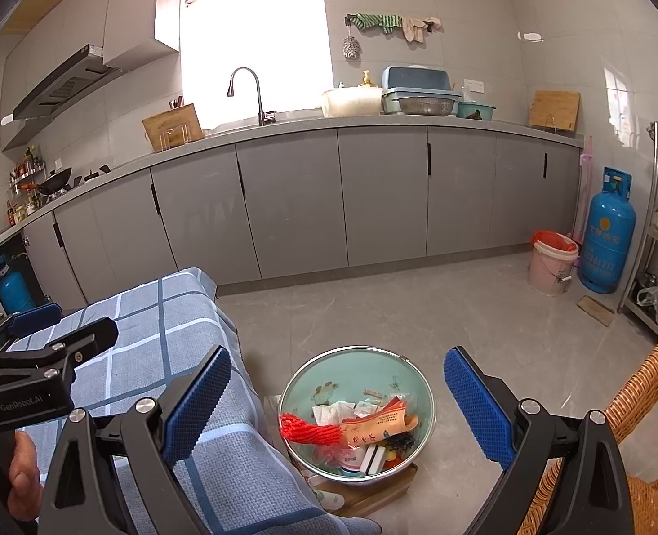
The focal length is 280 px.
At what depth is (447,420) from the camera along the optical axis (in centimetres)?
65.7

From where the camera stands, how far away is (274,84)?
1389 millimetres

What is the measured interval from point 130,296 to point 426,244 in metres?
1.280

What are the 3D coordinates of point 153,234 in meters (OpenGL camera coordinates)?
(-0.858, 0.165, -1.160)

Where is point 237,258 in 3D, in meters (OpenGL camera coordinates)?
(-0.434, 0.045, -1.276)

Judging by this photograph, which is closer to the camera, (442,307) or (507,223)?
(442,307)

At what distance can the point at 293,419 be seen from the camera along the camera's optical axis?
0.332 metres

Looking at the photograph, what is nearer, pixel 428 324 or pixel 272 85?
pixel 428 324

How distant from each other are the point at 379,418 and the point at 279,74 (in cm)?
174.6

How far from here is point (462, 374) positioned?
0.299 ft

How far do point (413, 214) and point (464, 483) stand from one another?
1124 mm

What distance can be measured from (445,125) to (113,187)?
1.607m

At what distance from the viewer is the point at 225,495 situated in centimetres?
16.2

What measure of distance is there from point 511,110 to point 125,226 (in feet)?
8.684

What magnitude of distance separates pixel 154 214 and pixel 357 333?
107.4cm

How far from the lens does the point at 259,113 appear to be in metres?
1.341

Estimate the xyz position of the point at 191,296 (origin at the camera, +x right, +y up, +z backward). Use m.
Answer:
(-0.253, -0.052, -0.463)

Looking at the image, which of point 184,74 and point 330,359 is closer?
point 330,359

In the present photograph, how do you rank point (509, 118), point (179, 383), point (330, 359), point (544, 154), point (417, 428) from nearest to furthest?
point (179, 383), point (417, 428), point (330, 359), point (544, 154), point (509, 118)

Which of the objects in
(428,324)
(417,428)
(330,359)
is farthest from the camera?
(428,324)

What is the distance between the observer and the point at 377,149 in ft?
3.642

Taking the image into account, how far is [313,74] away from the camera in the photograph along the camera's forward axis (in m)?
1.383

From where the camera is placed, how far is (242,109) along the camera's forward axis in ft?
4.709
